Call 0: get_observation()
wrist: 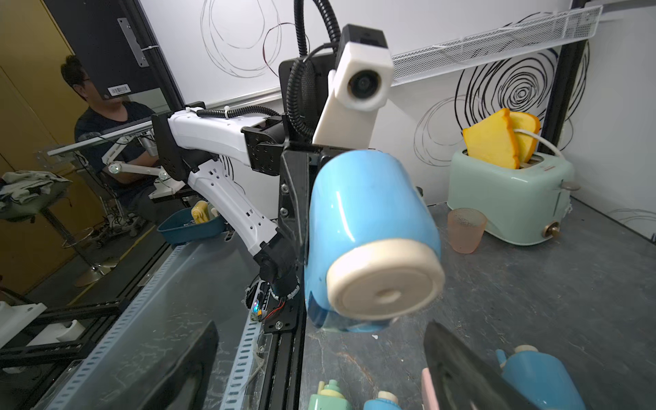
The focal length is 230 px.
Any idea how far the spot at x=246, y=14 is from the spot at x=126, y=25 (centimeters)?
38.1
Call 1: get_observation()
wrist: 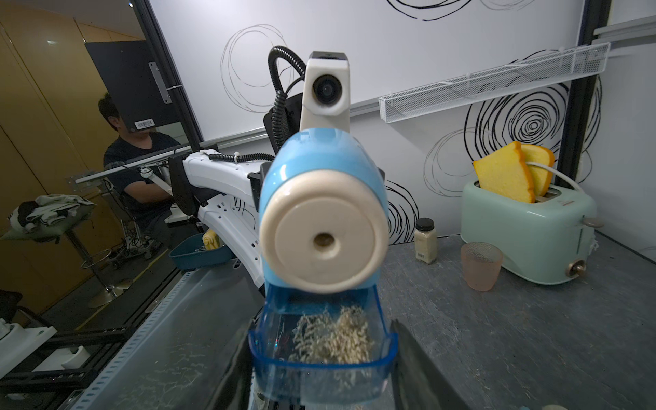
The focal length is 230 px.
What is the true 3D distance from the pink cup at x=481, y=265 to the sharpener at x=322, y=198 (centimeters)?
52.5
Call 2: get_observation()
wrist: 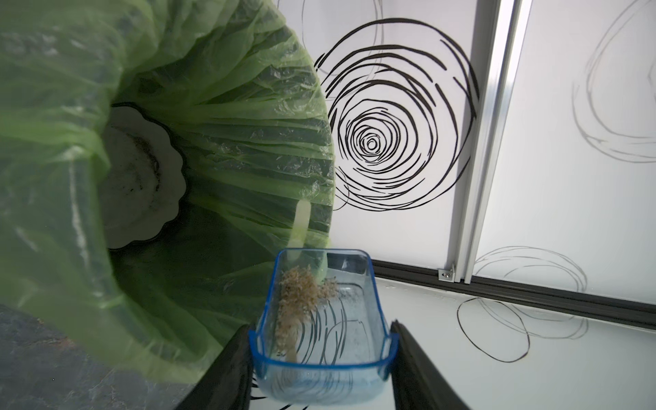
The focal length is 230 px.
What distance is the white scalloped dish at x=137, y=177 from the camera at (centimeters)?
27.5
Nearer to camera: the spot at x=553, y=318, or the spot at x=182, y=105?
spot at x=182, y=105
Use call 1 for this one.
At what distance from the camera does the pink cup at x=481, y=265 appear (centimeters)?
47.0
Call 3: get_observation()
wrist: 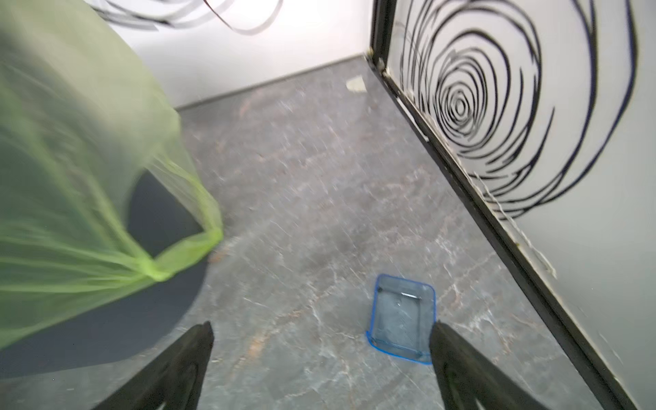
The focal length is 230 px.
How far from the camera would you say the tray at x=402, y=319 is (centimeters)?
21.3
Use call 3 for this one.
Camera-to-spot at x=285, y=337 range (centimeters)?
21.6
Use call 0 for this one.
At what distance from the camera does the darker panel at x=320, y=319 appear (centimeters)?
12.1
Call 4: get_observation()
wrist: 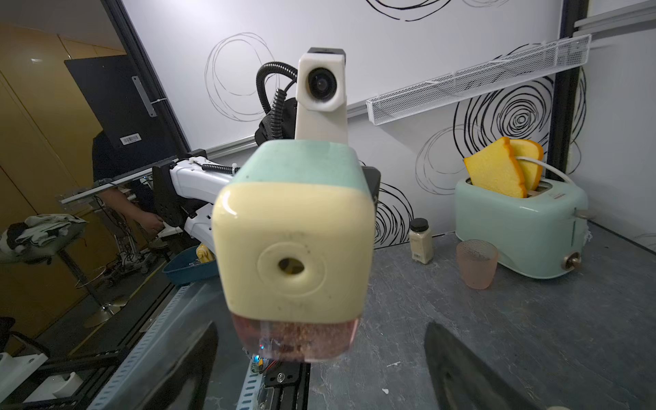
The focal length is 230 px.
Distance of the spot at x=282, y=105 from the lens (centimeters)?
24.5
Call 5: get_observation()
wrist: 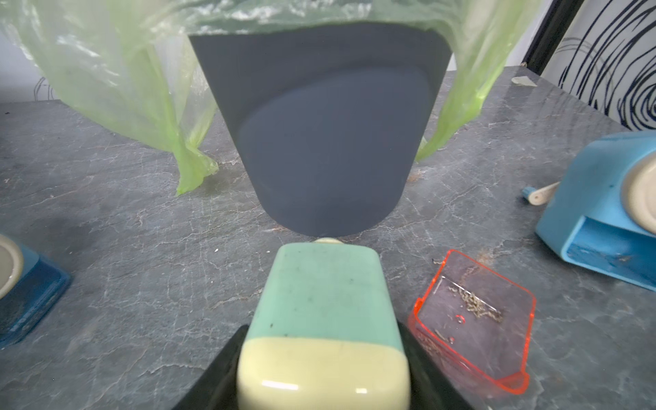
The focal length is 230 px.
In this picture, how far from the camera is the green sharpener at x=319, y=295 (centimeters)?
7.6
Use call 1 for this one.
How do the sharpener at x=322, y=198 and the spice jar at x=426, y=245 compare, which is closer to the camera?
sharpener
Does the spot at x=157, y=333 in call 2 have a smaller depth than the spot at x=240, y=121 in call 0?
yes
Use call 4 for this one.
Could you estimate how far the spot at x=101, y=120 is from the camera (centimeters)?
66.4
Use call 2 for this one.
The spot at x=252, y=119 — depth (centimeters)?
21.7
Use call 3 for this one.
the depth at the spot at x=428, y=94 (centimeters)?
36.3
